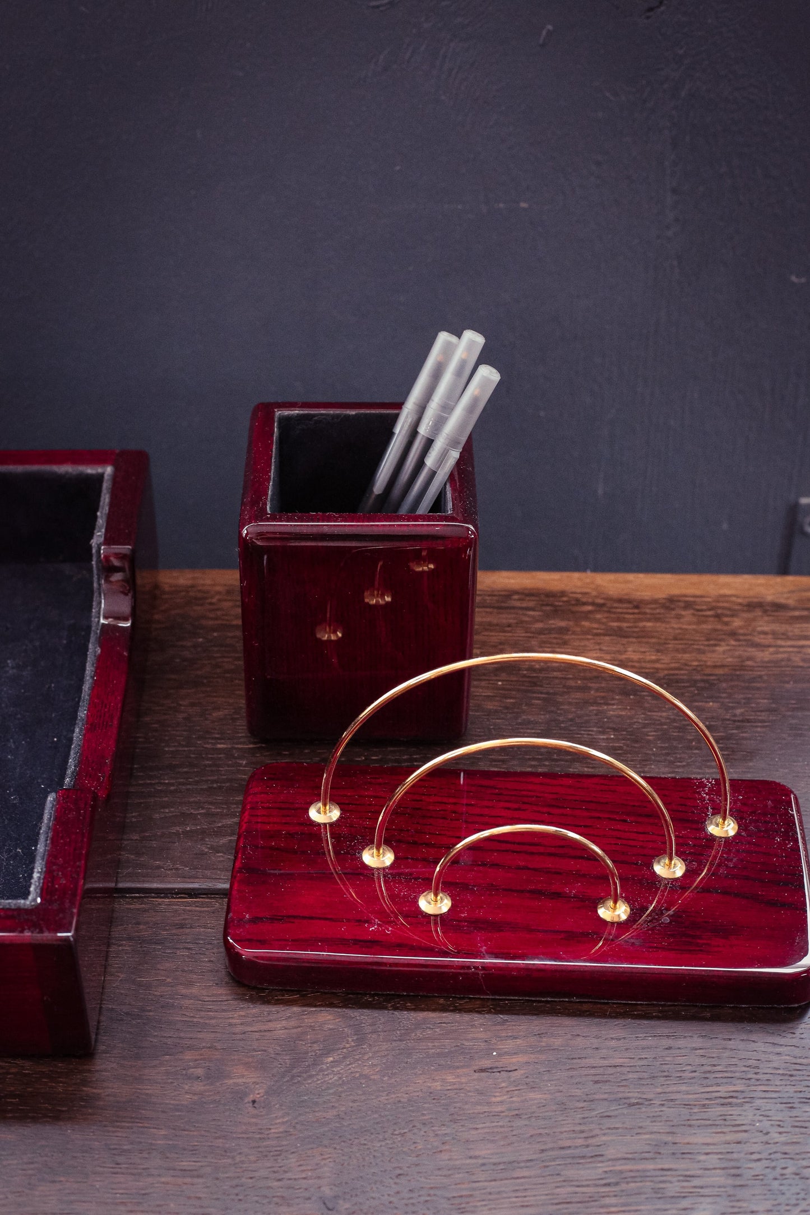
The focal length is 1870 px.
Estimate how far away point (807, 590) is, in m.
0.903
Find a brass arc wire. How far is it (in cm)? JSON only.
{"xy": [528, 656], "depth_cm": 70.2}
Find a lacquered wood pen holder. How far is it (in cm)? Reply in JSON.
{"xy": [348, 580], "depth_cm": 75.0}
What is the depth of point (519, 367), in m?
1.001
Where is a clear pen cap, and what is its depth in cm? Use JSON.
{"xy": [450, 383], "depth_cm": 74.9}
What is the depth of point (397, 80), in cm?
90.5
